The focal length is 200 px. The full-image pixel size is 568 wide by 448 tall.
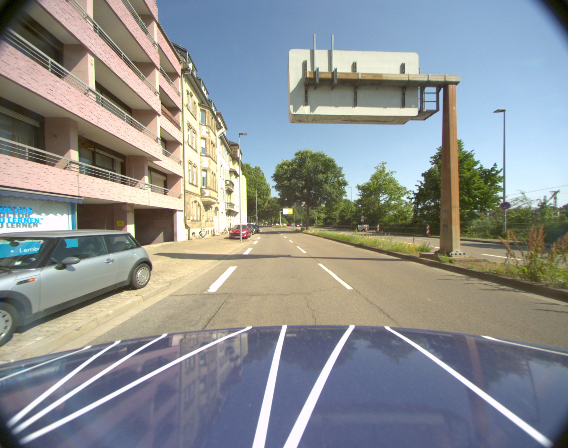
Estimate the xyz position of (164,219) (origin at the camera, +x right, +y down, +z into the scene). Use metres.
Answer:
(-9.93, -0.58, 16.36)

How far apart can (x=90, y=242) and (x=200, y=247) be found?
1039 cm

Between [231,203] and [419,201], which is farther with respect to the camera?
[231,203]

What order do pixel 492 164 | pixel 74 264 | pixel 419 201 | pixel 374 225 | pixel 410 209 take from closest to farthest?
pixel 74 264
pixel 492 164
pixel 419 201
pixel 410 209
pixel 374 225

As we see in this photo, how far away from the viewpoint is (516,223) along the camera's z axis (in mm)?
16258

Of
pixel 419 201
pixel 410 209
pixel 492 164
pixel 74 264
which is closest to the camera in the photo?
pixel 74 264

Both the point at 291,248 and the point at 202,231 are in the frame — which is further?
the point at 202,231

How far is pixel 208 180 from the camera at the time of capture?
69.5 ft

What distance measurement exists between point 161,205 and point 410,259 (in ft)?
48.0

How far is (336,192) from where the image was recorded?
30.5 metres

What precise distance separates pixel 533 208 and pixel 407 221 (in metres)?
17.3

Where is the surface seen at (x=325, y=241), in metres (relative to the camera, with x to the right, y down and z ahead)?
(3.35, 1.27, 16.70)

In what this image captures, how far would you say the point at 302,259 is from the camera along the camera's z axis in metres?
9.03

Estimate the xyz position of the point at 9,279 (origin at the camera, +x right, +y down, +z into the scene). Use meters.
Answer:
(-3.71, 0.72, 2.69)

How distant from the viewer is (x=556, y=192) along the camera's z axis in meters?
18.0

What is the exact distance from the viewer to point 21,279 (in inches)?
107

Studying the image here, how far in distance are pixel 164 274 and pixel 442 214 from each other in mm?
9871

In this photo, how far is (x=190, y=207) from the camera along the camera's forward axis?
58.9 ft

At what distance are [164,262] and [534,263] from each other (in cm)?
1163

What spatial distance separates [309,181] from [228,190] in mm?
13737

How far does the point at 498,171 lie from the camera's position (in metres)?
20.4

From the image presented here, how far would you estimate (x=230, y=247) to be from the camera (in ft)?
48.9

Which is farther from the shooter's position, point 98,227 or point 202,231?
point 202,231
